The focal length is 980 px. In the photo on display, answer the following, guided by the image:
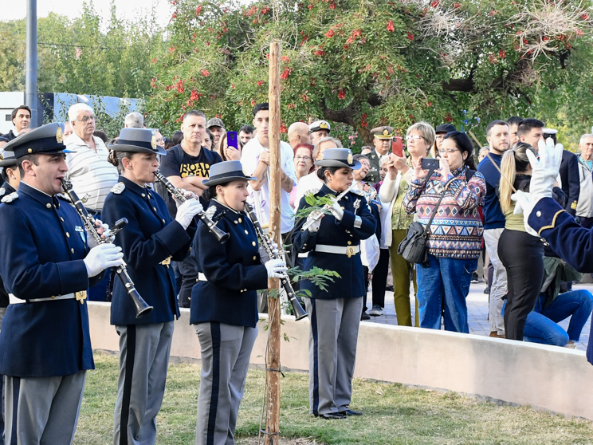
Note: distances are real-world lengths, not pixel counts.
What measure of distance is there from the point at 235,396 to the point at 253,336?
1.41 feet

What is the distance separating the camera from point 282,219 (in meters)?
9.88

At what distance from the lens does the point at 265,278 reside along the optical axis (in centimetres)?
656

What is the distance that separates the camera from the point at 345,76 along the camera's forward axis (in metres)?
18.5

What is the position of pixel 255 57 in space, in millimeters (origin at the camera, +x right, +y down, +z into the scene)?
(-790, -3157, 18766)

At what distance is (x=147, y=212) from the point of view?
6.24 meters

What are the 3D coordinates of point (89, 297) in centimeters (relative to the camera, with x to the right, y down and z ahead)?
(-250, 90, 1169)

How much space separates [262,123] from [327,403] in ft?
11.6

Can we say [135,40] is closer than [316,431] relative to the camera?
No

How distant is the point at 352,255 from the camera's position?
27.1 ft

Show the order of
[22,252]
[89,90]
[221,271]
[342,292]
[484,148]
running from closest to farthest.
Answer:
[22,252] → [221,271] → [342,292] → [484,148] → [89,90]

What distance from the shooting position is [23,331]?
5.06 metres

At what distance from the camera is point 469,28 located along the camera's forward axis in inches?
747

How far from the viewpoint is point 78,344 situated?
17.0 feet

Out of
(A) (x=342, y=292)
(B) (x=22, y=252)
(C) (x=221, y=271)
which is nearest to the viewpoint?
(B) (x=22, y=252)

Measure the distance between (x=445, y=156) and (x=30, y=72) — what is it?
20.3ft

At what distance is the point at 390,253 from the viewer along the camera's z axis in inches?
465

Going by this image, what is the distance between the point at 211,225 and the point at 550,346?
3.22 metres

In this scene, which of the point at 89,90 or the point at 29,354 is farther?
the point at 89,90

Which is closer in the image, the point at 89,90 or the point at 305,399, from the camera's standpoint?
the point at 305,399

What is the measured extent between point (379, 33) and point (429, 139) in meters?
7.46

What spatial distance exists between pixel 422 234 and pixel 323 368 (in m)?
2.21

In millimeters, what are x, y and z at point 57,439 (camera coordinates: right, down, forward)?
(-1296, 1180, 5248)
